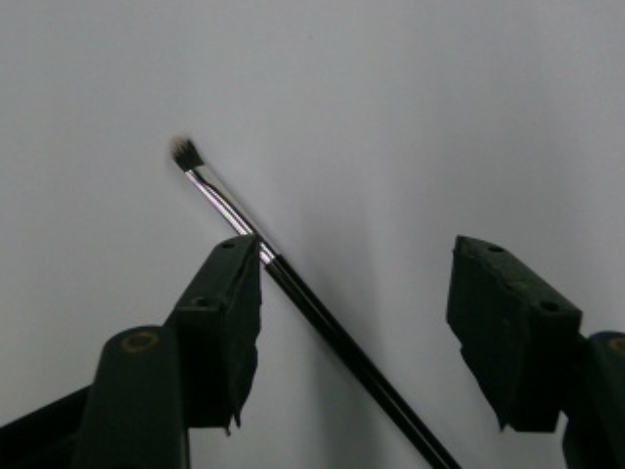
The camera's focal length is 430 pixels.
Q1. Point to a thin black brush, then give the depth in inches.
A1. (291, 280), 6 in

